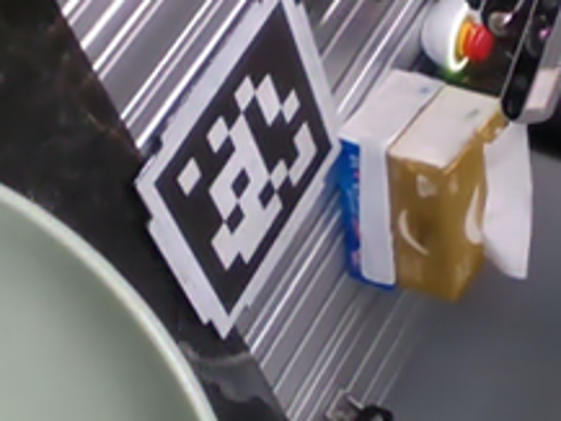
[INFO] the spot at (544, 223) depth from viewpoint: 137.7 cm
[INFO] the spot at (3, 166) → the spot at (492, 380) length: 81.5 cm
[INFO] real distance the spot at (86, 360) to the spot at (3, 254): 2.2 cm
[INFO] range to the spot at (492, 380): 125.7 cm
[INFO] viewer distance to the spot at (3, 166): 55.5 cm
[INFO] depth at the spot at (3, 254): 18.7 cm
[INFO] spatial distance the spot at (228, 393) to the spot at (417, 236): 18.3 cm
